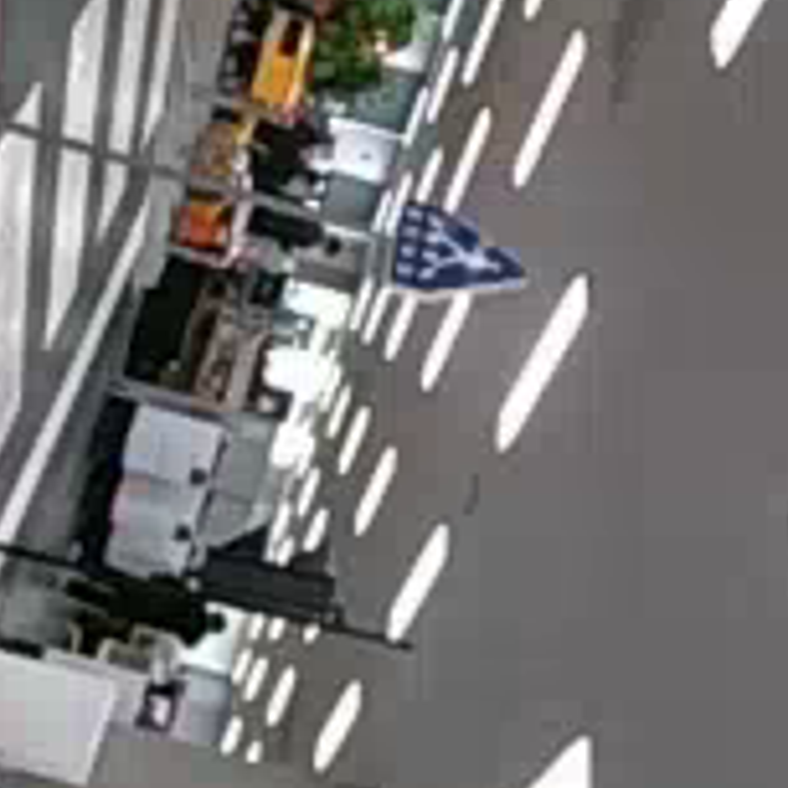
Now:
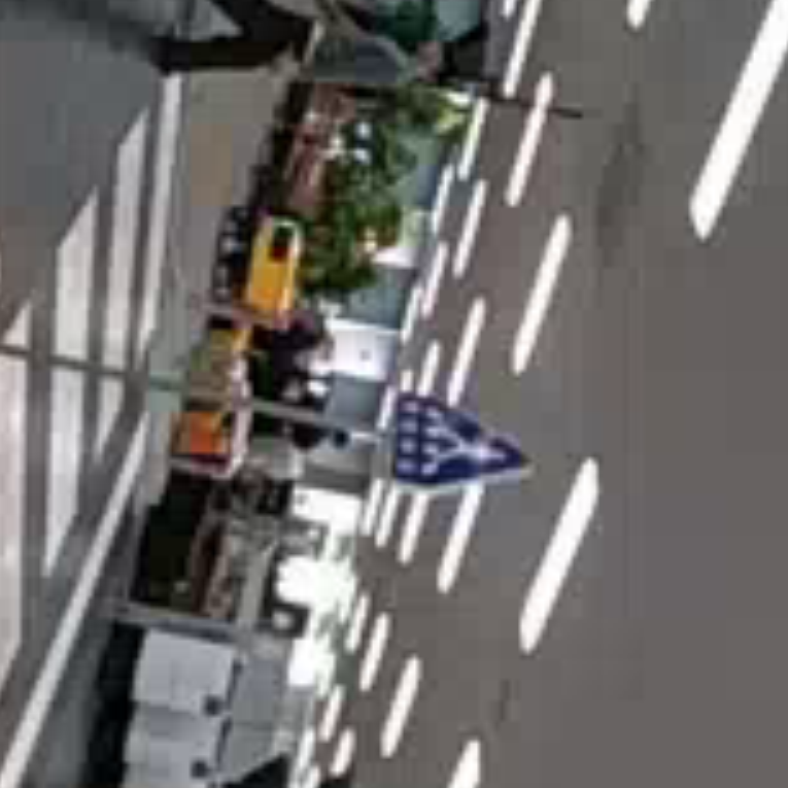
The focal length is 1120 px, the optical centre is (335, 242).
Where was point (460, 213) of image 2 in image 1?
[474, 21]
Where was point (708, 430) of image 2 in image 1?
[701, 257]
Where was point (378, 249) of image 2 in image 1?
[388, 51]
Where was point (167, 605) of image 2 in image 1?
[158, 382]
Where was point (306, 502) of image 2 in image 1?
[297, 295]
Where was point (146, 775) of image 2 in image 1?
[131, 534]
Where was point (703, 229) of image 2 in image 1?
[722, 57]
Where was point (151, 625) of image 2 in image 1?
[143, 400]
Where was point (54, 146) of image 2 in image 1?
out of view
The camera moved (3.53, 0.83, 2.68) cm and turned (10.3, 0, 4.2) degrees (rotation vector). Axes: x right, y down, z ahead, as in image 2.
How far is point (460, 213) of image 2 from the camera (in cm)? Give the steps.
In image 1: (474, 21)
Lens distortion: small
Corrected for the turn = (474, 21) rotated by (-10.3, 0, -4.2) degrees = (462, 216)
Shift in y = 216 - 213 = 3 px, too small to triangulate
Depth ≈ 1232.3 cm
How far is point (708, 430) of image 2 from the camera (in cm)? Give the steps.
In image 1: (701, 257)
Lens distortion: small
Corrected for the turn = (701, 257) rotated by (-10.3, 0, -4.2) degrees = (715, 433)
Shift in x = 715 - 708 = 7 px, too small to triangulate
Depth ≈ 416.1 cm
